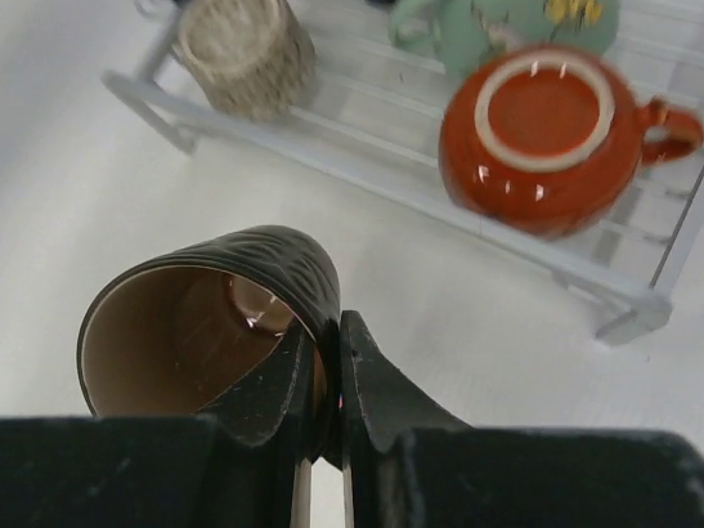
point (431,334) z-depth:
28.9 cm
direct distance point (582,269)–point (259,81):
18.7 cm
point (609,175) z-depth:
19.4 cm
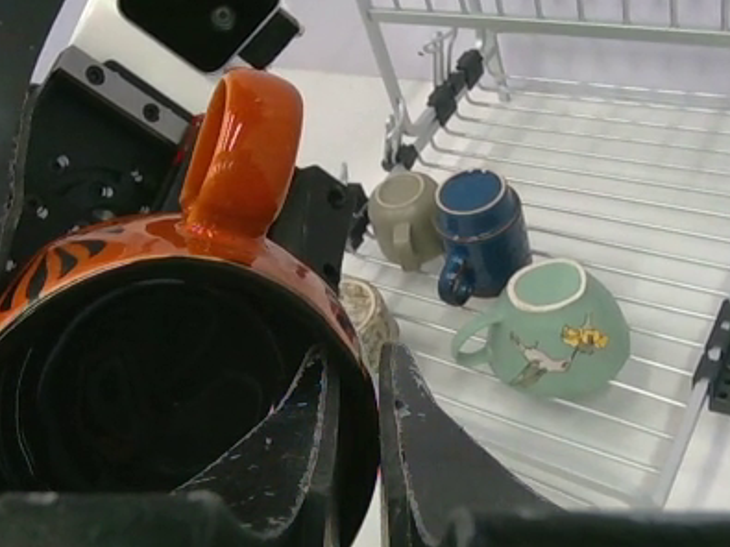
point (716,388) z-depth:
42.1 cm
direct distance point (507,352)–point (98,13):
32.2 cm
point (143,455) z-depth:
15.1 cm
